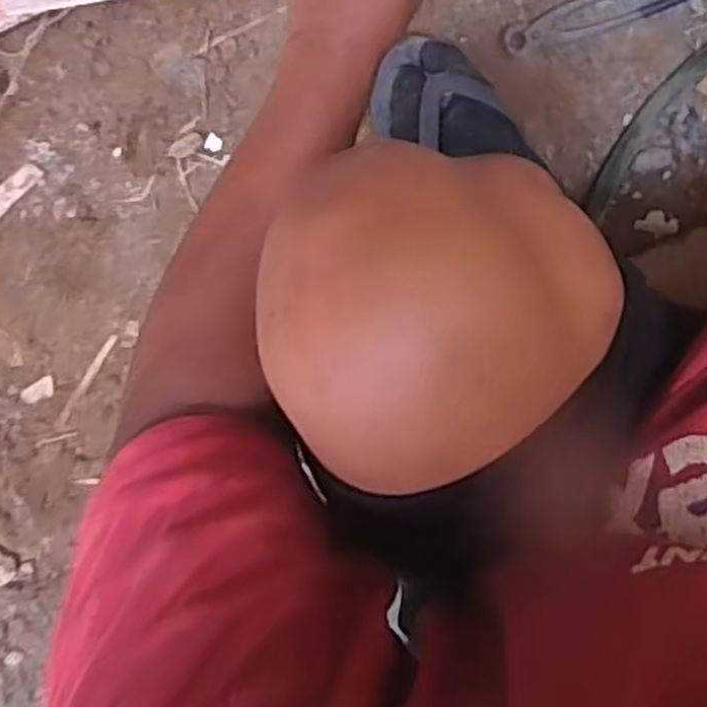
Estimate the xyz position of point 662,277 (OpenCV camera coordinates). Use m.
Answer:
(0.308, -0.072, 0.745)

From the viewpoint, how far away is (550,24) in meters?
0.658

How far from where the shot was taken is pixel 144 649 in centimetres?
31.0

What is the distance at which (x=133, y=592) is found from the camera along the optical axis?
330 millimetres

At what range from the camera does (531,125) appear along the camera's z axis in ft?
2.344

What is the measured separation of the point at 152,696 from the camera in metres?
0.294

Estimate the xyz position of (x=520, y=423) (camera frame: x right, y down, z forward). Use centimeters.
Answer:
(6.6, 2.5, 31.2)

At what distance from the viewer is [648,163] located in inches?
27.69

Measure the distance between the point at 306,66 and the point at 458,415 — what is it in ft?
0.786

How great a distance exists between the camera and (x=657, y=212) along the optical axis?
724 mm

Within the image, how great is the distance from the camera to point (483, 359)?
0.946 ft

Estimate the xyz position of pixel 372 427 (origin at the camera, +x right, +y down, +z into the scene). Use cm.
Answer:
(1.0, 2.3, 29.8)

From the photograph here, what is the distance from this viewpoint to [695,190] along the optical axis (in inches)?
27.98
